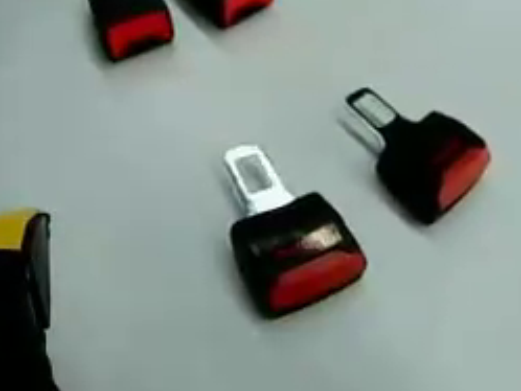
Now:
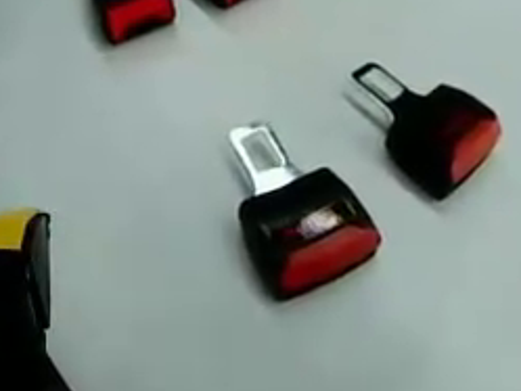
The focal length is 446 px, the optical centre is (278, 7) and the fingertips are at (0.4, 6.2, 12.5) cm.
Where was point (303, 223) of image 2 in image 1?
[292, 246]
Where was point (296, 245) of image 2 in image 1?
[286, 266]
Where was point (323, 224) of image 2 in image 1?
[312, 248]
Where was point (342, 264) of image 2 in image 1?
[329, 286]
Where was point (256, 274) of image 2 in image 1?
[246, 293]
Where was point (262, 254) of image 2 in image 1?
[253, 273]
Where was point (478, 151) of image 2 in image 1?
[466, 178]
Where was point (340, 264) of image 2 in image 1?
[327, 286]
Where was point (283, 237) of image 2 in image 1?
[274, 257]
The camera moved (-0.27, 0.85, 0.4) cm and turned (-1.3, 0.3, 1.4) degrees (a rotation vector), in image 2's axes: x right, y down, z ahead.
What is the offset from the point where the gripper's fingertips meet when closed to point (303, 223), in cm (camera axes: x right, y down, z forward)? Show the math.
Same point in image 1: (292, 246)
Lens distortion: too large to triangulate
Depth by eye ≈ 16.7 cm
Right of the camera ≈ 1.0 cm
Down from the camera ≈ 8.9 cm
From the fingertips = (right, down, depth) − fingertips = (1.0, 8.9, 16.7) − (0.4, 6.2, 12.5) = (0.6, 2.7, 4.2) cm
Would the fingertips close on that exact spot? no
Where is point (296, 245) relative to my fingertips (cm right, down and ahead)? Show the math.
Same point in image 1: (286, 266)
Lens distortion: too large to triangulate
Depth by eye ≈ 16.0 cm
Right of the camera ≈ 0.7 cm
Down from the camera ≈ 9.5 cm
From the fingertips = (right, down, depth) − fingertips = (0.7, 9.5, 16.0) − (0.4, 6.2, 12.5) = (0.3, 3.3, 3.5) cm
Would the fingertips close on that exact spot? no
